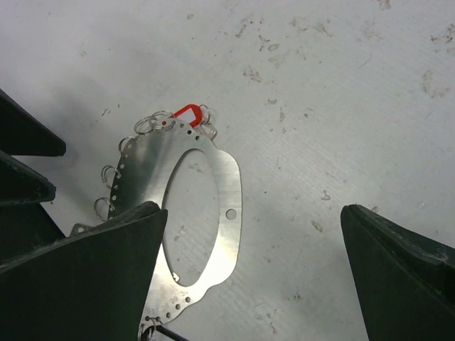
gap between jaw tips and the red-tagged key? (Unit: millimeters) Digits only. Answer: 164
